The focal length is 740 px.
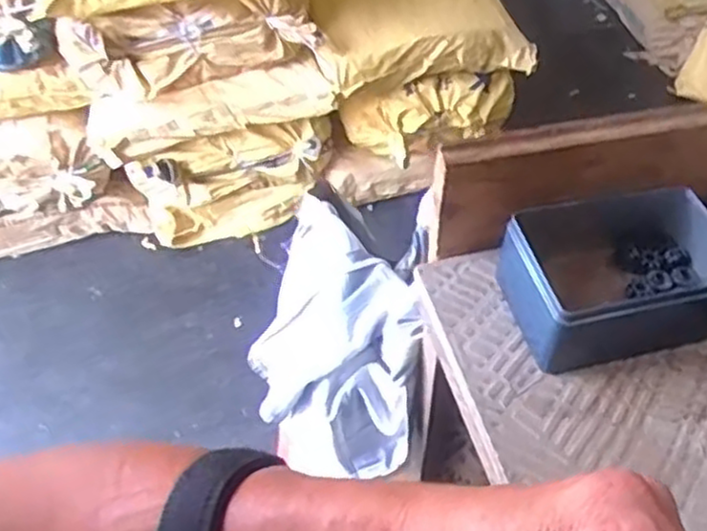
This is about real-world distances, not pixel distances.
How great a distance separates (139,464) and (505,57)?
1.33 m

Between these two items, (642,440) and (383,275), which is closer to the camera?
(642,440)

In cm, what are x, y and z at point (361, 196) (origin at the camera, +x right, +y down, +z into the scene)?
(2.1, -15.5, 165.8)

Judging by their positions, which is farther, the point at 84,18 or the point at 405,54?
the point at 405,54

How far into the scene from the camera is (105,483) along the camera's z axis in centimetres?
30.0

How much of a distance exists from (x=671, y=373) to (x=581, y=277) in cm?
10.2

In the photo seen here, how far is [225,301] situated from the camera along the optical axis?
150.5cm

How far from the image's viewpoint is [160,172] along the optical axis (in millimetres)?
1451

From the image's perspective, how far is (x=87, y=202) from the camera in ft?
4.92

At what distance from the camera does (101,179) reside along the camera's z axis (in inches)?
57.18

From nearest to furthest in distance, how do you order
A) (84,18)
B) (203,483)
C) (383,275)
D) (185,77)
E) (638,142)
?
(203,483) < (638,142) < (383,275) < (84,18) < (185,77)

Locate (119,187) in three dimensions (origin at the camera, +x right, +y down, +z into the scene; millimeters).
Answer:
(-442, -152, 1481)

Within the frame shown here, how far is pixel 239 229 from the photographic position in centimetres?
162.8

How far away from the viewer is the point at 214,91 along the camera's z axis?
1377 mm

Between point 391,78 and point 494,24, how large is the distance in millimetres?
240

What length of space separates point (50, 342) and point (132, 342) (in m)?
0.15

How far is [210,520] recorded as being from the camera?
10.88 inches

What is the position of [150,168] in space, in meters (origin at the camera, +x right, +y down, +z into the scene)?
(-0.378, -0.184, 1.451)

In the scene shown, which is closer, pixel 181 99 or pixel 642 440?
pixel 642 440

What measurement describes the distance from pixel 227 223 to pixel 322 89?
0.39 m

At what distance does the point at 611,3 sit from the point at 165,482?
247.7 cm

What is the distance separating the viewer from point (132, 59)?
1.27 meters

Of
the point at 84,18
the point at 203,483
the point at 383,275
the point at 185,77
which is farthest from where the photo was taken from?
the point at 185,77
